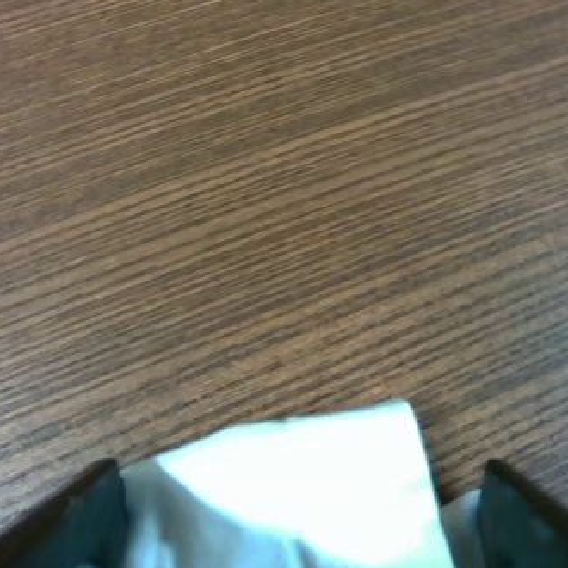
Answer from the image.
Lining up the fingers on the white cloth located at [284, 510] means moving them 0.003 meters left and 0.003 meters down.
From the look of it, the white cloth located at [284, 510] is 0.095 meters from the camera.
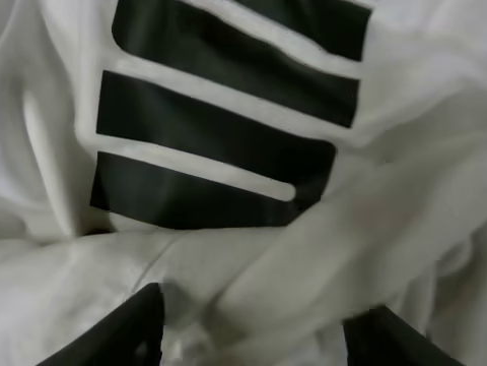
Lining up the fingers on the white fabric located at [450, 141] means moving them 0.071 meters right and 0.034 meters up.
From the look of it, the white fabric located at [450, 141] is 0.118 meters from the camera.
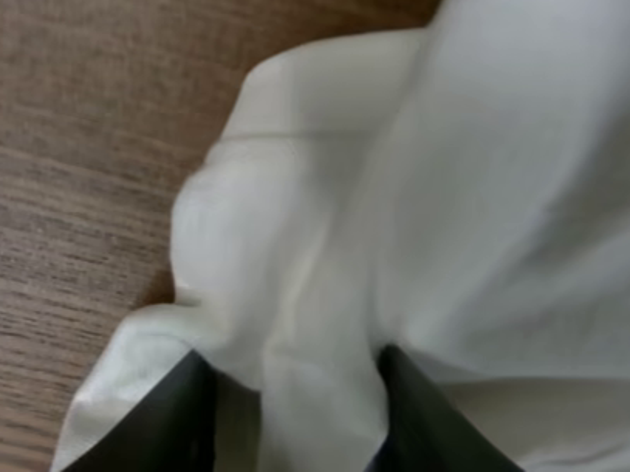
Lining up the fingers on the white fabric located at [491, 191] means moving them 0.033 meters right and 0.035 meters up.
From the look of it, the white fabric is 0.085 meters from the camera.
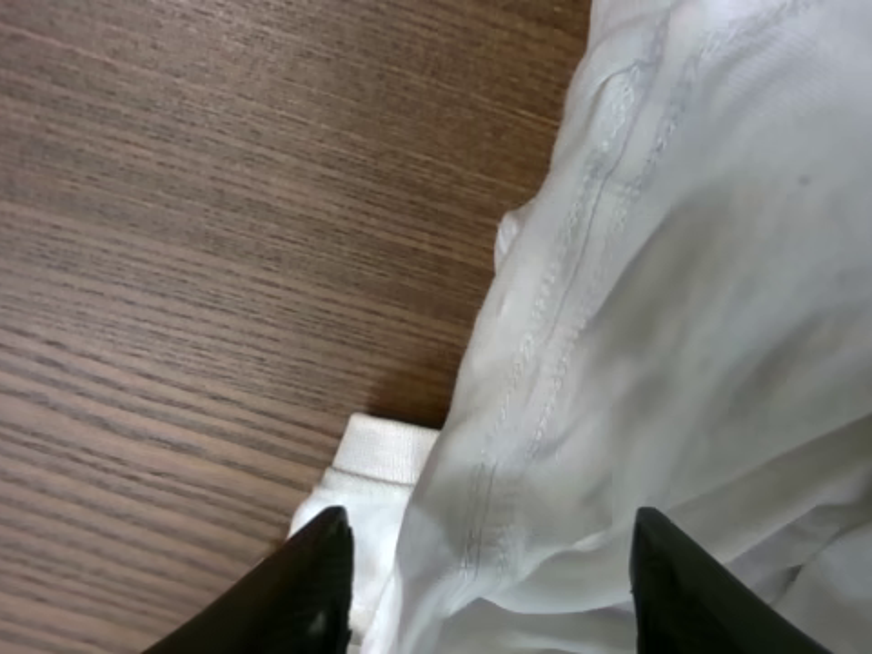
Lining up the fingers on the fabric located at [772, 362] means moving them 0.066 meters right and 0.005 meters up.
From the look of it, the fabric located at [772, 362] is 0.138 meters from the camera.
